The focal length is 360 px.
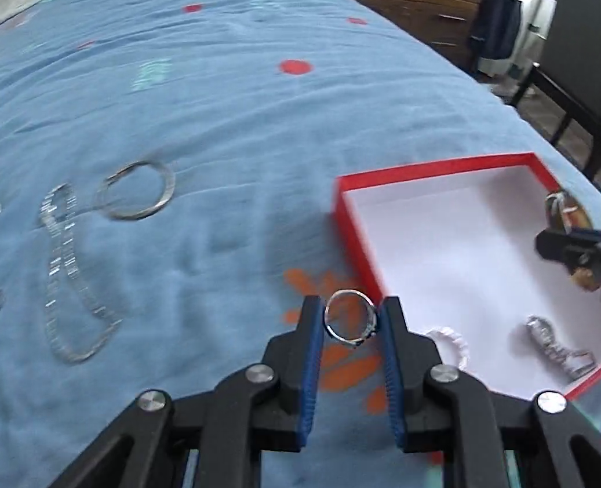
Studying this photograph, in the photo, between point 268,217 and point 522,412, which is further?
point 268,217

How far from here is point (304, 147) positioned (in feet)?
1.077

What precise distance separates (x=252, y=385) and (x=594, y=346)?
27.9cm

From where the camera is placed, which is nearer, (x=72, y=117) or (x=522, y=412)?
(x=522, y=412)

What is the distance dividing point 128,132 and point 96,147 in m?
0.038

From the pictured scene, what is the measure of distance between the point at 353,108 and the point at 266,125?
103 mm

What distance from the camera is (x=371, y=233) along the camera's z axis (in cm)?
26.9

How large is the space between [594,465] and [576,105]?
105.6 centimetres

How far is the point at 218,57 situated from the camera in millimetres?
455

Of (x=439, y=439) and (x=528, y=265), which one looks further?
(x=528, y=265)

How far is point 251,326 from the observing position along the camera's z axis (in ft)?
0.708

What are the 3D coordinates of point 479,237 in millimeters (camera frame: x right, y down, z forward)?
(148, -3, 269)

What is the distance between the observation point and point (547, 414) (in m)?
0.057

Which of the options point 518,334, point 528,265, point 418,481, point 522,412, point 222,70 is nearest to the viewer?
point 522,412

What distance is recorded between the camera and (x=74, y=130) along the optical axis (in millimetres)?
327

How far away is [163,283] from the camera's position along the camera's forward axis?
230 millimetres

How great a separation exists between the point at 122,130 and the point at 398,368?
0.361 meters

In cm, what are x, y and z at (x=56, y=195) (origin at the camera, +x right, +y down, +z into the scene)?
(-22.8, -3.8, 27.0)

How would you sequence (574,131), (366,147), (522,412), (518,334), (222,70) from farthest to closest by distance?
(574,131) > (222,70) > (366,147) > (518,334) > (522,412)

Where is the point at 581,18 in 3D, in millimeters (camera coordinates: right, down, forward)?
(747, -611, 594)

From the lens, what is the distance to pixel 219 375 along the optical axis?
7.65 inches

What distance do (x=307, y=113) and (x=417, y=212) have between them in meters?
0.166

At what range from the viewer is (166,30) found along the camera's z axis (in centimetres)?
52.2
